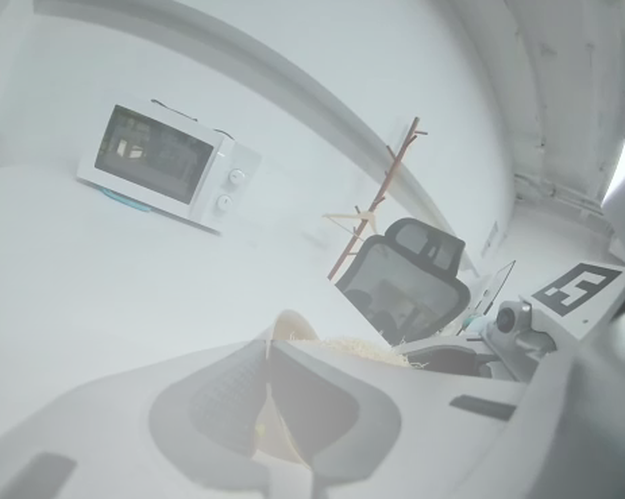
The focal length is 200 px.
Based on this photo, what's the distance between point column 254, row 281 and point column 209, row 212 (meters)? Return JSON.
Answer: {"answer_m": 0.224}
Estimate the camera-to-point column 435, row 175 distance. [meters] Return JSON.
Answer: {"answer_m": 1.448}
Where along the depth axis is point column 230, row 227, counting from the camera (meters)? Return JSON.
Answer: {"answer_m": 0.668}
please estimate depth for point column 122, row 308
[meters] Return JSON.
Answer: {"answer_m": 0.160}
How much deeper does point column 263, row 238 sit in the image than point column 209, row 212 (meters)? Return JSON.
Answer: {"answer_m": 0.302}
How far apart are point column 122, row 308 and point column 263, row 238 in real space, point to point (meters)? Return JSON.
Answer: {"answer_m": 0.625}
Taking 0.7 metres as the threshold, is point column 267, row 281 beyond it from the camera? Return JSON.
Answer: {"answer": false}
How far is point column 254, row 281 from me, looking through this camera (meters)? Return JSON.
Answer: {"answer_m": 0.415}
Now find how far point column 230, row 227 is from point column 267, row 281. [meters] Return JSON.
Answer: {"answer_m": 0.323}
